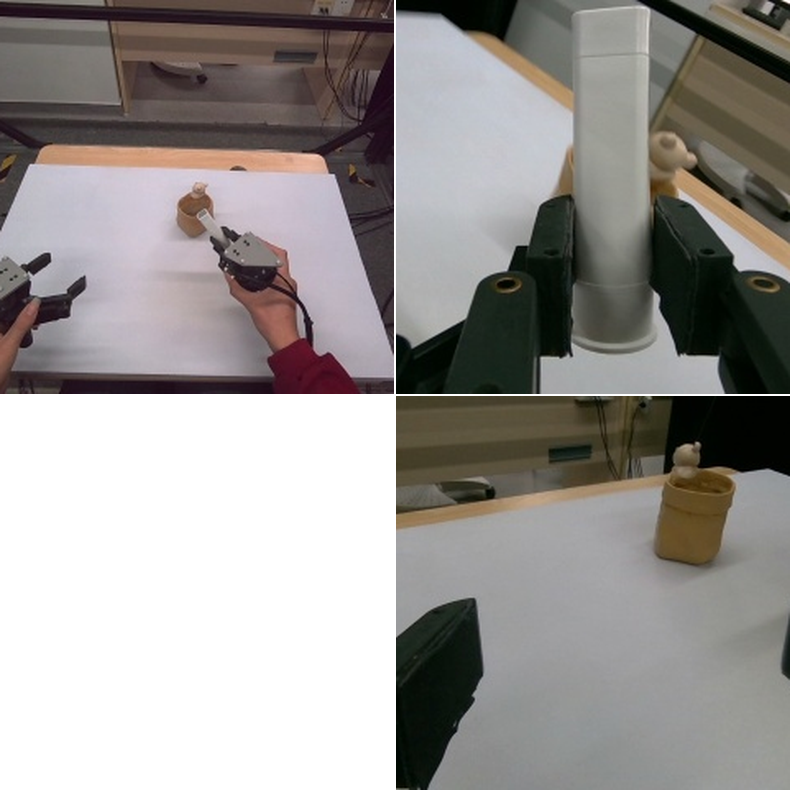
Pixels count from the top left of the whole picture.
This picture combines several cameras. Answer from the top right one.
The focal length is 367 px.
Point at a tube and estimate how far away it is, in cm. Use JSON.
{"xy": [610, 169], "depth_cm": 8.3}
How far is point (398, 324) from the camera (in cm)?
18.5
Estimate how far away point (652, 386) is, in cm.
20.9
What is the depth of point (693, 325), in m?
0.074
